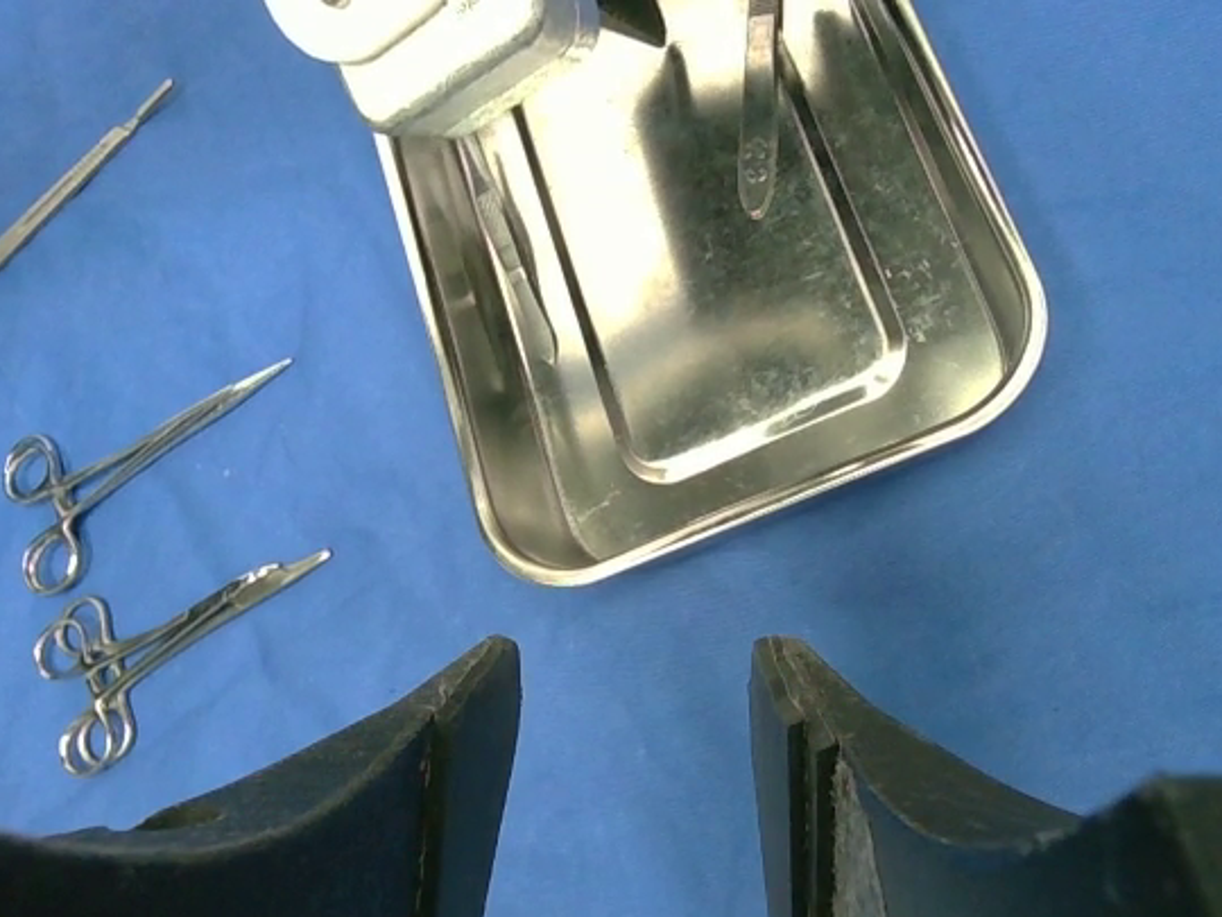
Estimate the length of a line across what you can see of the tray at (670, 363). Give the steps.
Physical span ≈ 15.6 cm
Opposite edges: (442, 367), (978, 155)
Span in the image = √((978 - 442)² + (367 - 155)²) = 576 px
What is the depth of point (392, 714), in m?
0.10
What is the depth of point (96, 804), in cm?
34.7
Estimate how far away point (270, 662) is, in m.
0.33
